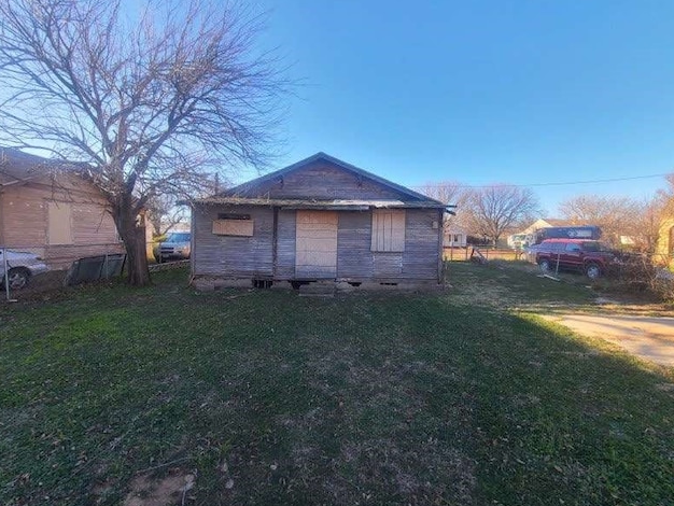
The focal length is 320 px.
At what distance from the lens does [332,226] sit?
1051 cm

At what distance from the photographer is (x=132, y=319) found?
6.83 metres

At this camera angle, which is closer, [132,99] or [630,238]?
[132,99]

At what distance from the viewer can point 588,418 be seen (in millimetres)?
3583

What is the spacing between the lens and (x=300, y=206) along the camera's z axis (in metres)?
9.85

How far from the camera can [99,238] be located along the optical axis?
1544cm

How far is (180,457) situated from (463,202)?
5307cm

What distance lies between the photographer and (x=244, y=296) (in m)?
9.33

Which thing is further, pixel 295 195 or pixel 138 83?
pixel 295 195

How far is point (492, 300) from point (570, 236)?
25033 millimetres

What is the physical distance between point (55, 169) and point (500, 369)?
1121cm

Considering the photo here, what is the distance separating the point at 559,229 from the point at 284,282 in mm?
29884

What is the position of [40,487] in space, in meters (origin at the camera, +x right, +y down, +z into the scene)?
(-2.32, 1.83, 2.48)

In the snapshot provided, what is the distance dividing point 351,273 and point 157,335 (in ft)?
19.8

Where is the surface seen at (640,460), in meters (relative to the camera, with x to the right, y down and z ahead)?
(2.74, 1.88, 2.94)

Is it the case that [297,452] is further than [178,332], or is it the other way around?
[178,332]

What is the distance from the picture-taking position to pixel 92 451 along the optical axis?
2.89m

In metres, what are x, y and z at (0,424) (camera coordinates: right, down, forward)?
(-3.45, 1.76, 3.24)

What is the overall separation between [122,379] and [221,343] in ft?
5.23

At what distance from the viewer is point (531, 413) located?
3636mm

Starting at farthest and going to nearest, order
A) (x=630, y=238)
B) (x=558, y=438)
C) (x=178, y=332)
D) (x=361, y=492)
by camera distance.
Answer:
(x=630, y=238) > (x=178, y=332) > (x=558, y=438) > (x=361, y=492)

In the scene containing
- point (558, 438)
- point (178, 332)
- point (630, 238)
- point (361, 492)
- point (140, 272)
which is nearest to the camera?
point (361, 492)

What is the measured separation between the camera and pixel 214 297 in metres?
9.15
